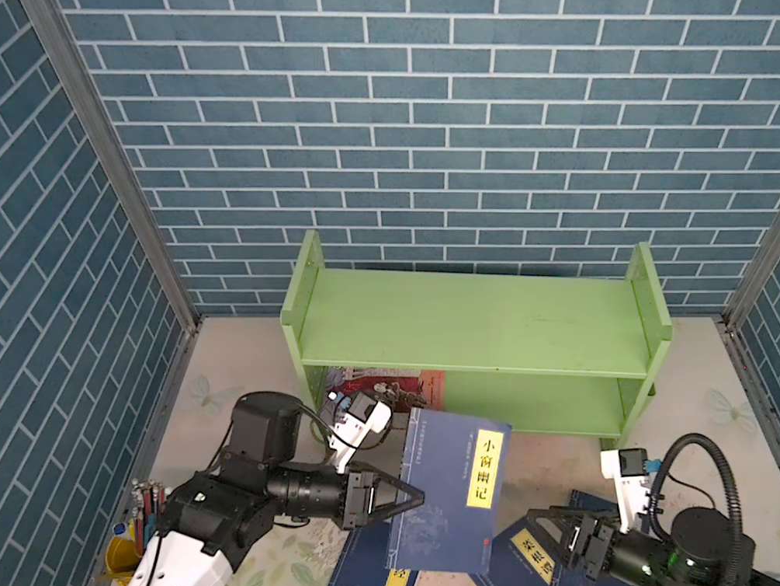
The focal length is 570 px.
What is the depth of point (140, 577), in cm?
47.1
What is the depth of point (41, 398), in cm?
80.3
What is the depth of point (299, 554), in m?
0.907
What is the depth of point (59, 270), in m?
0.858
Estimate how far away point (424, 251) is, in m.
1.154
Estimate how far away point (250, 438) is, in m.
0.555
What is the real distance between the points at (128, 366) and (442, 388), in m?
0.589
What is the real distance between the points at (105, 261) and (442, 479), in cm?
72.5
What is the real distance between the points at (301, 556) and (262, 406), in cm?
43.1
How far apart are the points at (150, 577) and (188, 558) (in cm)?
3.1
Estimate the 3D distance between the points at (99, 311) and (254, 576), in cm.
51.4
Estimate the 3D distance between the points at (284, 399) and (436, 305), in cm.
34.8
